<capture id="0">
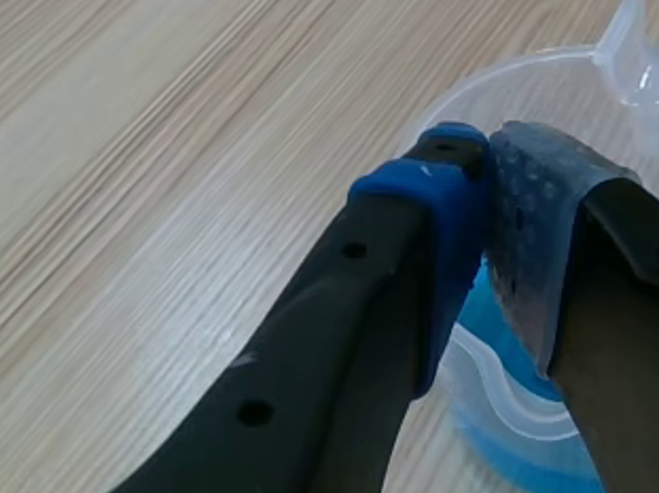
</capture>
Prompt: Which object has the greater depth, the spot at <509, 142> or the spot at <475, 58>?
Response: The spot at <475, 58>

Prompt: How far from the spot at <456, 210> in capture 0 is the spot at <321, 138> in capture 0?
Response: 8.1 in

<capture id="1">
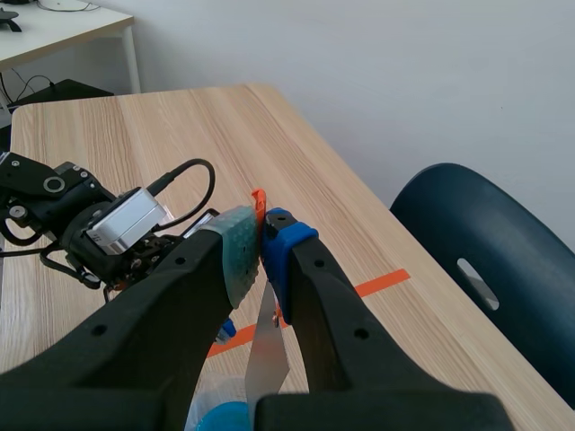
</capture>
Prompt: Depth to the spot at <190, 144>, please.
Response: 27.7 in

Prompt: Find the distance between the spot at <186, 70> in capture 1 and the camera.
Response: 47.9 in

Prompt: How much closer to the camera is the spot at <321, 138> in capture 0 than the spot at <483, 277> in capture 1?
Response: 11.7 in

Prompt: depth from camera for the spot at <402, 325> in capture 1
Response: 18.8 in

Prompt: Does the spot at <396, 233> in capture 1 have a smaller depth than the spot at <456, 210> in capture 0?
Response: No

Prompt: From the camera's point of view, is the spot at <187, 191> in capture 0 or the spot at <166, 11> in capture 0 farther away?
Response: The spot at <166, 11> in capture 0

